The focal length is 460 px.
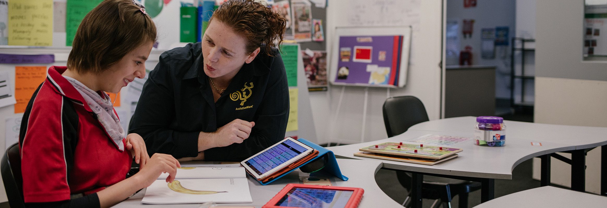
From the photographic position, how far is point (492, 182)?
1.57 meters

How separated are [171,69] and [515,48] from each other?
7.47 m

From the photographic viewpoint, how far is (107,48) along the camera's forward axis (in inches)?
40.7

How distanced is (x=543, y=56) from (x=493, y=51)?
15.9 ft

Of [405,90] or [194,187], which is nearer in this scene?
[194,187]

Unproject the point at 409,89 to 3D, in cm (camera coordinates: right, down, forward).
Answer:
(107, -15, 467)

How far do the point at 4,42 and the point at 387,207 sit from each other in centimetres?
263

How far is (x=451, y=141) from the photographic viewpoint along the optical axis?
6.85 feet

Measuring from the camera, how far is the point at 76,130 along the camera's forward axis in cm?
102

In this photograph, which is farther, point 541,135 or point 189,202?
point 541,135

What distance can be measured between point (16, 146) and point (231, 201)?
521mm

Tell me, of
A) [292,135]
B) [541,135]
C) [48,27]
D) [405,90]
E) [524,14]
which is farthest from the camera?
[524,14]

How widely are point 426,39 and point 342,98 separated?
1.15 metres

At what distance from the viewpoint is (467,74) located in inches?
224

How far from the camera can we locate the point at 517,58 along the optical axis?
791 cm

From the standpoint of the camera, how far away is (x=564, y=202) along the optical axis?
1226 mm

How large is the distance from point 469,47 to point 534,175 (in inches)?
195

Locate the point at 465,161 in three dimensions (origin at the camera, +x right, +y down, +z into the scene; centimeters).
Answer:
(59, 21, 170)

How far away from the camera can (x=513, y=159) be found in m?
1.71

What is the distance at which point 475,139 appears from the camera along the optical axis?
2025 millimetres

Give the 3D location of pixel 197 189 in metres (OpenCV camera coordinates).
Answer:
(-0.28, 0.22, 1.21)

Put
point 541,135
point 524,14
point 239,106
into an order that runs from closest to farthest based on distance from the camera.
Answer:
point 239,106, point 541,135, point 524,14

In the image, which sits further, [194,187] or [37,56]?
[37,56]
